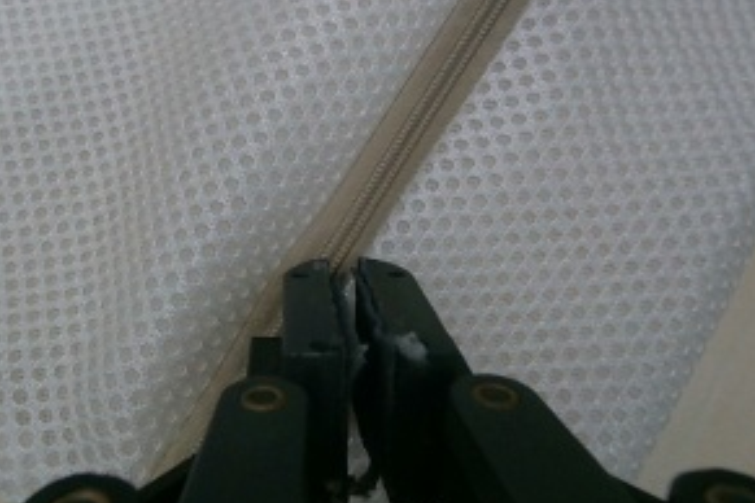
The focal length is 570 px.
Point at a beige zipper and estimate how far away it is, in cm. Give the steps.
Position in the image: (476, 27)
Endpoints: (329, 200), (374, 231)
Apparent size = √((374 − 329)² + (231 − 200)²) = 55 px
Actual size ≈ 1.0 cm
Distance from the camera = focal length × actual size / apparent size = 570 × 1.0 / 55 = 10.4 cm
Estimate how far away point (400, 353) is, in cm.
7.5
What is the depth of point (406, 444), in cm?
7.7
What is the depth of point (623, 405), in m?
0.095
